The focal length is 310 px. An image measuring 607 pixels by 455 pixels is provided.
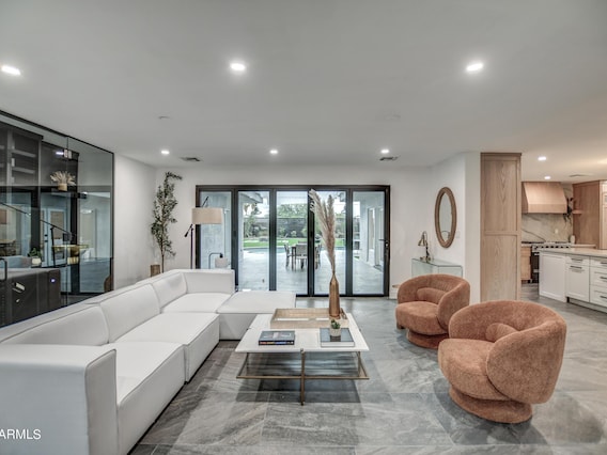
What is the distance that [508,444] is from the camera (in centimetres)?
195

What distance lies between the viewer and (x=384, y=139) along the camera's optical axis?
4.12 m

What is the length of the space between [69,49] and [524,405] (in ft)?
13.1

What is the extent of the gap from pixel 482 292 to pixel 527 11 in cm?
409

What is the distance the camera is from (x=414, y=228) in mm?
5991

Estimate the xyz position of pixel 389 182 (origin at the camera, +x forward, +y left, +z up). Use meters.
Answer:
(5.99, -1.70, 0.89)

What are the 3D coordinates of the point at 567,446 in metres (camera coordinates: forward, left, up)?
(1.93, -1.69, -1.40)

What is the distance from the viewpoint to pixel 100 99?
287cm

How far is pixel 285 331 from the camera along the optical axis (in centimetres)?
279

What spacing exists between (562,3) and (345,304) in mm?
4643

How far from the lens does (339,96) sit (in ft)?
9.02

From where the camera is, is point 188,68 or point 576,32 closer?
point 576,32

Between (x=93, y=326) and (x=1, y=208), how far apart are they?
1.86 m

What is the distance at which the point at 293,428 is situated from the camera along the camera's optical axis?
211cm

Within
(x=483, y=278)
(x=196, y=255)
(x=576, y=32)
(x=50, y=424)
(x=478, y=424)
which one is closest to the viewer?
(x=50, y=424)

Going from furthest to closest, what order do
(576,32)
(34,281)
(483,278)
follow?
1. (483,278)
2. (34,281)
3. (576,32)

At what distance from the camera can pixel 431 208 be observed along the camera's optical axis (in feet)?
19.3

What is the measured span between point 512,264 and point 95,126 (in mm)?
6136

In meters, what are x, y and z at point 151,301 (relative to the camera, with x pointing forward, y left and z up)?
(3.39, 1.68, -0.82)

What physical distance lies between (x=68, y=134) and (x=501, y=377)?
17.3 ft

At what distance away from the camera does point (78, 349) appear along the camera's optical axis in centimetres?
168

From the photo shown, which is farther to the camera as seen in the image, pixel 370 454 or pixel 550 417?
pixel 550 417

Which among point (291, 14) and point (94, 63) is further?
point (94, 63)
